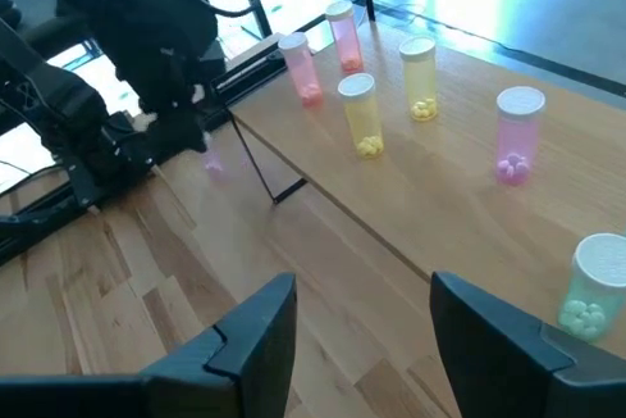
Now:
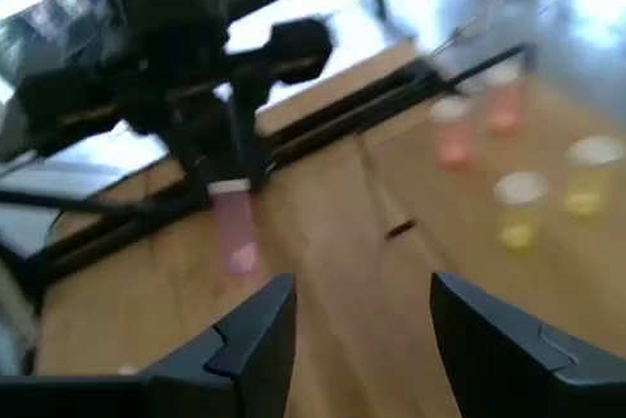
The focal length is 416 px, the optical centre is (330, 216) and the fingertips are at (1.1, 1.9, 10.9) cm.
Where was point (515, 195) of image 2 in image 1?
[351, 91]
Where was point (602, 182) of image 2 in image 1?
[430, 81]
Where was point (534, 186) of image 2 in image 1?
[367, 82]
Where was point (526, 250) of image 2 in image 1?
[380, 154]
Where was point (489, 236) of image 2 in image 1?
[348, 150]
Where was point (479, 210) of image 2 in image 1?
[338, 133]
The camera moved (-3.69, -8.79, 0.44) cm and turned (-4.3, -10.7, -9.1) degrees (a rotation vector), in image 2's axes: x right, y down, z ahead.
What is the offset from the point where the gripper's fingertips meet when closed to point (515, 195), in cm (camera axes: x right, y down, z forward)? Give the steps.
In image 1: (351, 91)
Lens distortion: small
Without the rotation = (351, 91) rotated by (4.3, 10.7, 9.1) degrees = (455, 63)
Disparity in y = 63 − 195 = -132 px
Pixels from centre = 63 − 216 = -153 px
Depth = (focal length × move down − pixels from centre × move ahead) / disparity = (416 × (-8.79) − (-153) × 0.44) / (-132) = (-3656.64 − (-67.32)) / (-132) = -3589.32 / (-132) = 27.2 cm
Right of the camera = (x − centre x) × depth / focal length = (515 − 330) × 27.2 / 416 = 12.1 cm
Down from the camera = (y − centre y) × depth / focal length = (195 − 216) × 27.2 / 416 = -1.4 cm
From the fingertips = (right, down, depth) − fingertips = (12.1, -1.4, 27.2) − (1.1, 1.9, 10.9) = (11.0, -3.3, 16.3) cm
Between the fingers? no
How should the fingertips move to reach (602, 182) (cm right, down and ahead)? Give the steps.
In image 1: (430, 81)
Lens distortion: small
Without the rotation = (430, 81) rotated by (4.3, 10.7, 9.1) degrees = (547, 60)
Disparity in y = 60 − 182 = -122 px
Pixels from centre = 60 − 216 = -156 px
Depth = (focal length × move down − pixels from centre × move ahead) / disparity = (416 × (-8.79) − (-156) × 0.44) / (-122) = (-3656.64 − (-68.64)) / (-122) = -3588 / (-122) = 29.4 cm
Right of the camera ≈ 19.4 cm
Down from the camera ≈ -2.4 cm
From the fingertips = (right, down, depth) − fingertips = (19.4, -2.4, 29.4) − (1.1, 1.9, 10.9) = (18.3, -4.3, 18.5) cm
Between the fingers? no
